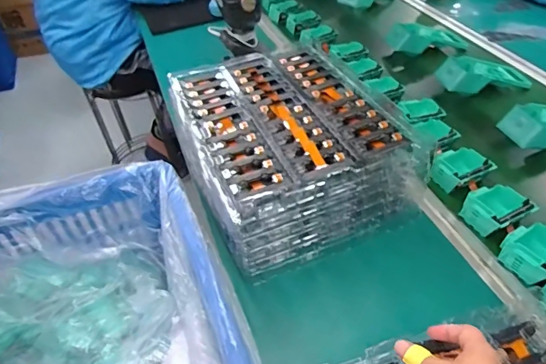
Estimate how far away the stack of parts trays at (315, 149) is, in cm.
66.3
